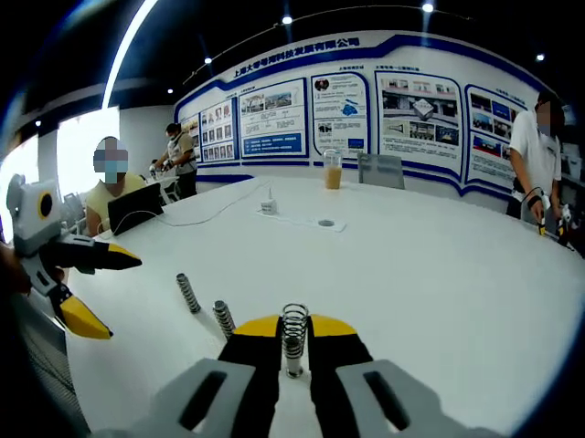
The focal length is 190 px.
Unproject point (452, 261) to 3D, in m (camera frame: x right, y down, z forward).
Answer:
(0.305, 0.070, 0.281)

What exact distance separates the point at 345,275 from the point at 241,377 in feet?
0.830

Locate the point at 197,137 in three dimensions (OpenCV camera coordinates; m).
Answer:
(-2.015, -1.819, 3.281)

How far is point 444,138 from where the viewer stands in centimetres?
135.5

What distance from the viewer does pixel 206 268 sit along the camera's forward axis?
0.983 feet

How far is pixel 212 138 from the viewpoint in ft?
10.036

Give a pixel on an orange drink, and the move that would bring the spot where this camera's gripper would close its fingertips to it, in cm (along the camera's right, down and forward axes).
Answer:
(334, 171), offset (15.7, -29.5, 66.1)

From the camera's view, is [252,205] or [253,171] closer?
[252,205]

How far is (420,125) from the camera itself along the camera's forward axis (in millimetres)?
1449

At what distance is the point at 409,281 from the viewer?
251 millimetres

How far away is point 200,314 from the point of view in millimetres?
205

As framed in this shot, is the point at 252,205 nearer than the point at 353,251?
No

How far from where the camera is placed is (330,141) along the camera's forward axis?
2.055 metres

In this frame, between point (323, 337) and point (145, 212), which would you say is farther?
point (145, 212)

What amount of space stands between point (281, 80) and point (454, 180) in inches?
94.43

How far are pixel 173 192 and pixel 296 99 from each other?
192.4 centimetres

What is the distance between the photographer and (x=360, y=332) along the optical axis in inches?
7.11

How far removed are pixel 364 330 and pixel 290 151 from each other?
2.461 meters
